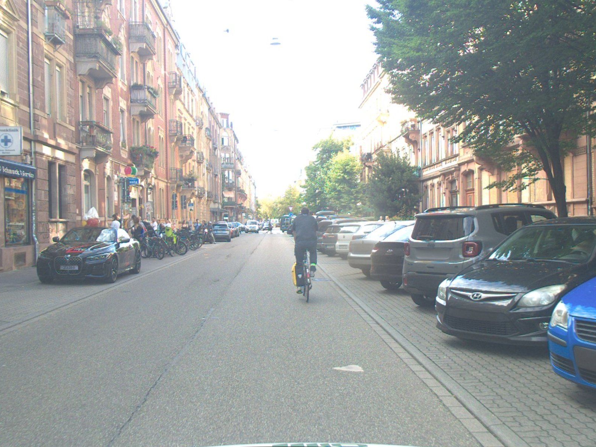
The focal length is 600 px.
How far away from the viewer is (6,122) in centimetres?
1809

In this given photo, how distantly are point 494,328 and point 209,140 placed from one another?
2679 inches

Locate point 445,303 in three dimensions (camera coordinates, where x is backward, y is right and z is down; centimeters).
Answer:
(-723, 176, 92)

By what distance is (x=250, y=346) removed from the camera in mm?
7576

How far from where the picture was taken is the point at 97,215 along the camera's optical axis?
79.2 feet

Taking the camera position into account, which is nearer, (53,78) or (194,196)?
(53,78)

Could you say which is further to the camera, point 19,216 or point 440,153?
point 440,153

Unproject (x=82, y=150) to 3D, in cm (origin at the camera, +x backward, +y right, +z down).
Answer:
(-2514, -905, -293)

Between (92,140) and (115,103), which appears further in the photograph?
(115,103)

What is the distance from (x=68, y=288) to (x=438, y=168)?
33.7 meters

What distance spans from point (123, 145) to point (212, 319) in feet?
81.2

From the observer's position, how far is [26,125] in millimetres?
19683

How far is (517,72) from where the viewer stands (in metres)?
12.9

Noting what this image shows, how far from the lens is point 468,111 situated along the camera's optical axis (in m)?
16.7

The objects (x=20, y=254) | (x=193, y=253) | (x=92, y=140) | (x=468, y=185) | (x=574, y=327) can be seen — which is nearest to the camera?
(x=574, y=327)

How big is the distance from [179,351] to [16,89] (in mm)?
15057

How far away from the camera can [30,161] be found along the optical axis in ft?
64.6

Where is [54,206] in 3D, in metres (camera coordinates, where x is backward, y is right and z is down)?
(-22.03, -8.97, -0.60)

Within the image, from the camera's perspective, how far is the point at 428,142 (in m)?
46.1

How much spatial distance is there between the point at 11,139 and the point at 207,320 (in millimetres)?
10814

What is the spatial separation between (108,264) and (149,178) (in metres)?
22.5

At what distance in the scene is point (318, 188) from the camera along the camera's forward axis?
7466cm

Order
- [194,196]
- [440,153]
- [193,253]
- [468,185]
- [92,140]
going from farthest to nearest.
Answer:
1. [194,196]
2. [440,153]
3. [468,185]
4. [193,253]
5. [92,140]
